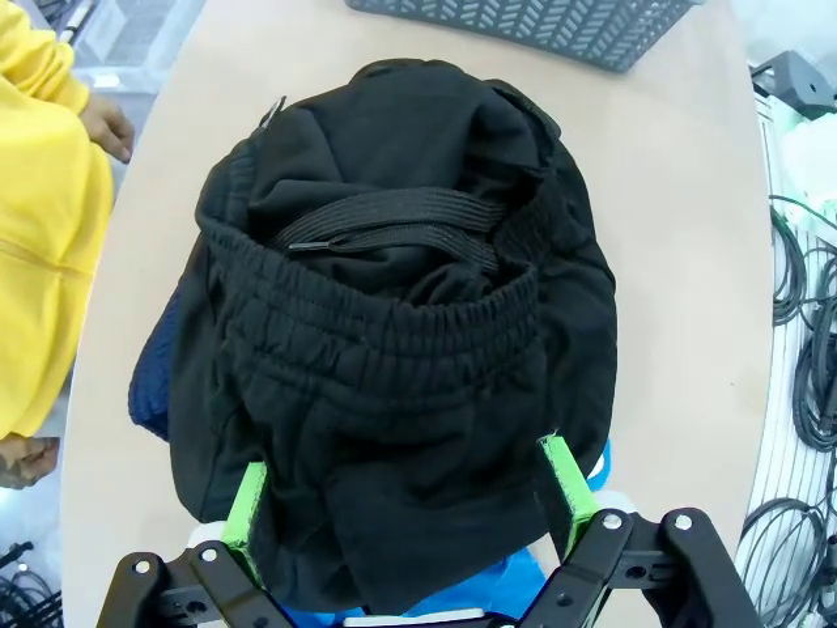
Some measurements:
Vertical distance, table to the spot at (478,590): 2.1cm
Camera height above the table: 32.9cm
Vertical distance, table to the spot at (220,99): 0.0cm
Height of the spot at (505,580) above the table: 1.9cm
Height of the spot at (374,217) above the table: 19.5cm
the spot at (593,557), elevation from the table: 24.5cm
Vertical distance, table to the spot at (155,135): 0.0cm
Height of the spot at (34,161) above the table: 1.5cm
